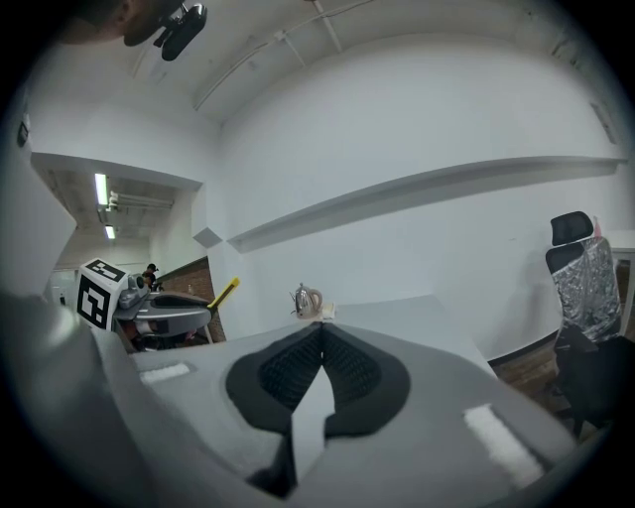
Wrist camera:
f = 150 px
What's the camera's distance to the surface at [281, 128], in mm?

959

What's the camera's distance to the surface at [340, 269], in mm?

993

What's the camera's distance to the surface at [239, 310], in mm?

1228

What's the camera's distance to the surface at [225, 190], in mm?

1221

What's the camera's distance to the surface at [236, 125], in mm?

1189

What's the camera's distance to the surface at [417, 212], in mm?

790

